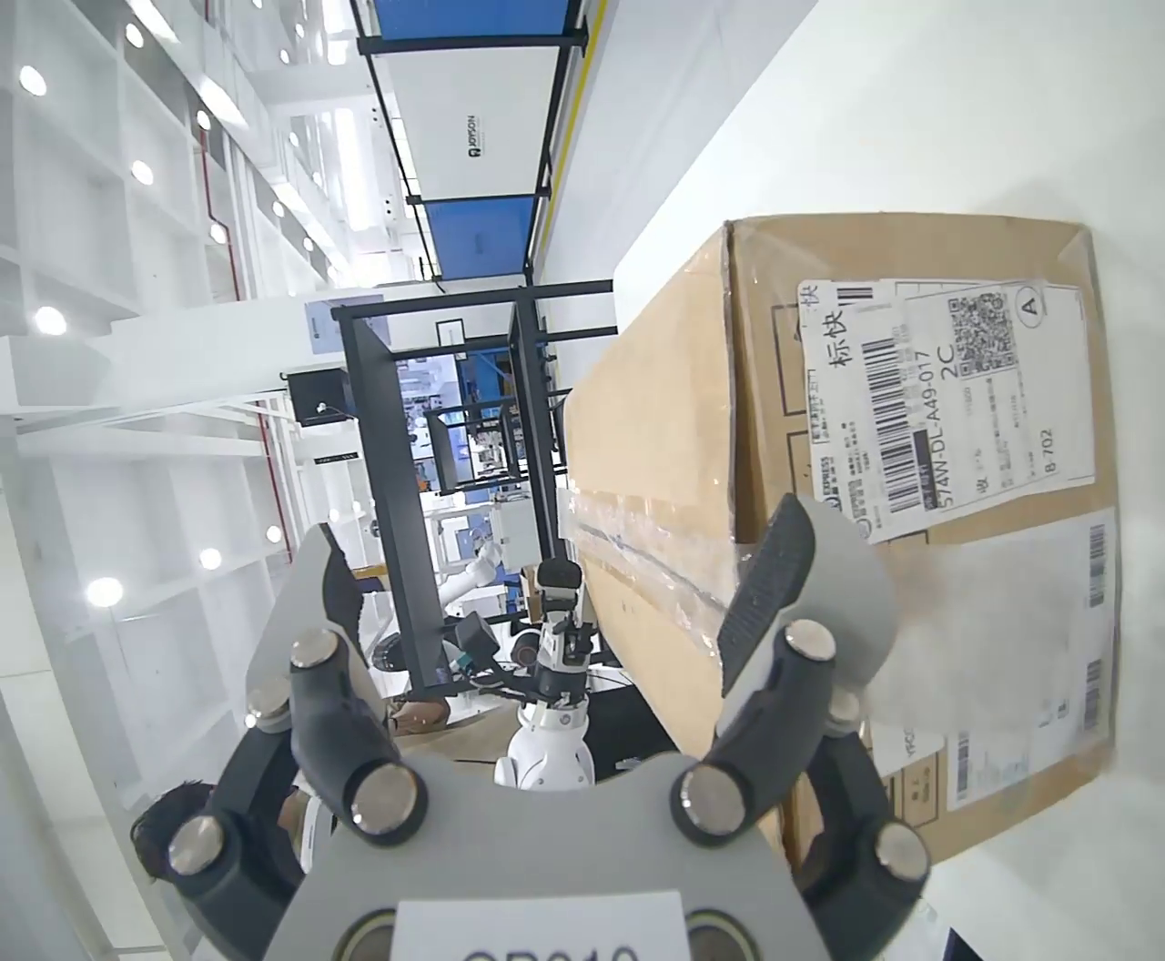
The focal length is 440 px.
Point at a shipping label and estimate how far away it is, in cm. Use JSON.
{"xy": [947, 401], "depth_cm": 14.5}
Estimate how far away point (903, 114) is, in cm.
20.9
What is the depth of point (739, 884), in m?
0.05
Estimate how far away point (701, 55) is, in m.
1.38
